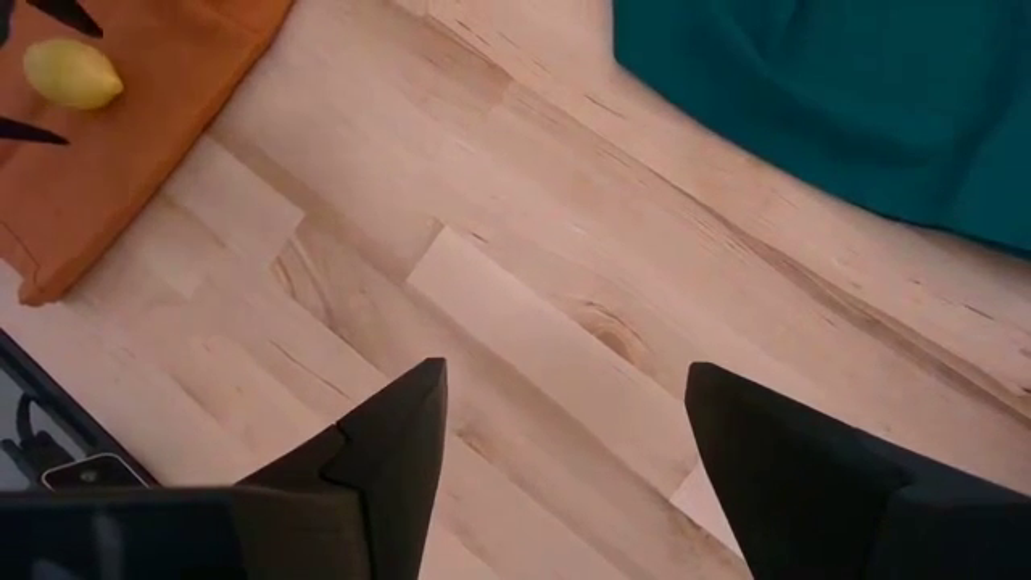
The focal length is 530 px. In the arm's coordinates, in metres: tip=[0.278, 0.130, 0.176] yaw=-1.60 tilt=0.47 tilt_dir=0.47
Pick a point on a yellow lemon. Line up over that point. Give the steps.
Yellow lemon: pixel (70, 71)
Spot straight below the gripper: (611, 346)
Gap right in the image ≈ -0.327 m
Gap up in the image ≈ 0.167 m
Image right, in the arm's axes = (cos(yaw), sin(yaw)) = (cos(-1.60), sin(-1.60)) = (-0.029, -1.000)
Image up, in the arm's axes = (-sin(yaw), cos(yaw)) = (1.000, -0.029)
Move = gap right · image right + gap up · image up = -0.327 · (-0.029, -1.000) + 0.167 · (1.000, -0.029) = (0.176, 0.322) m
Target = tip + move = (0.278, 0.130) + (0.176, 0.322) = (0.454, 0.452) m
Distance to move = √(0.176² + 0.322²) = 0.367 m
Lined up already (within 0.02 m)? 0.367 ≥ 0.02, so no
